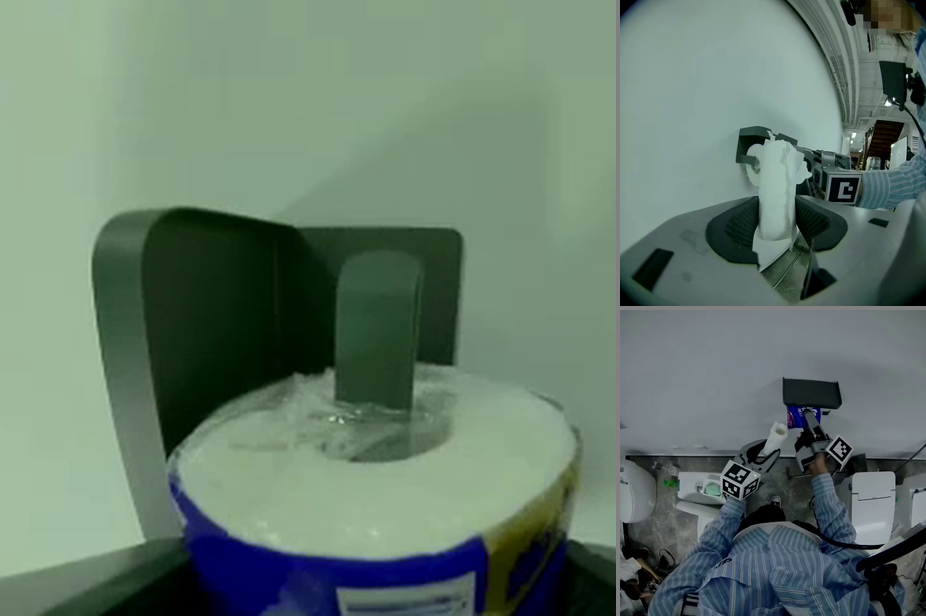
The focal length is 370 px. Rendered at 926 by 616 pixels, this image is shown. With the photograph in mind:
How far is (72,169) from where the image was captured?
238 millimetres

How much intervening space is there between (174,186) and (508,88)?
0.557 ft

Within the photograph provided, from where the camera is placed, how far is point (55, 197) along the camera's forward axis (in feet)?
0.813

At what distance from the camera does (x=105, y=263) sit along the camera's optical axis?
96 millimetres

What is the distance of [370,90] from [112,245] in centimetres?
12.5

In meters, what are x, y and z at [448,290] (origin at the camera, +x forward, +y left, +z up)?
(0.145, -0.057, 0.008)

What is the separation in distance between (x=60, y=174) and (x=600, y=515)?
387 millimetres

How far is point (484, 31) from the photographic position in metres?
0.131

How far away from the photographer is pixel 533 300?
13.7 cm

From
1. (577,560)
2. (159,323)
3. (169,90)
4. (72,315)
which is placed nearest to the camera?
(577,560)

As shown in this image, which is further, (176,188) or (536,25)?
(176,188)

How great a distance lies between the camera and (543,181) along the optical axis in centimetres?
13.0

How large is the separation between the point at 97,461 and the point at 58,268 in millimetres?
147

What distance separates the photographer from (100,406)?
0.255 m

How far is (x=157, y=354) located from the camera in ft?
0.318

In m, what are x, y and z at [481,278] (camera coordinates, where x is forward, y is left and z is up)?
(0.145, -0.071, 0.014)

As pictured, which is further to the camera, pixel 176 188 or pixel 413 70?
pixel 176 188

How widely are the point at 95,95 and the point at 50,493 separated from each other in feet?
1.108

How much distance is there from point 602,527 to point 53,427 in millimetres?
397

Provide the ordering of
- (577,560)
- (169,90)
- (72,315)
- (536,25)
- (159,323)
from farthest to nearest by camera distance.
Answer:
(72,315) → (169,90) → (536,25) → (159,323) → (577,560)

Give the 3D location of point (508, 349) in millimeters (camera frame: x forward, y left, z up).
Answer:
(143, -85, -17)

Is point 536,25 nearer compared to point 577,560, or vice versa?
point 577,560

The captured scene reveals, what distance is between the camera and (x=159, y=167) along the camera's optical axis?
206 mm
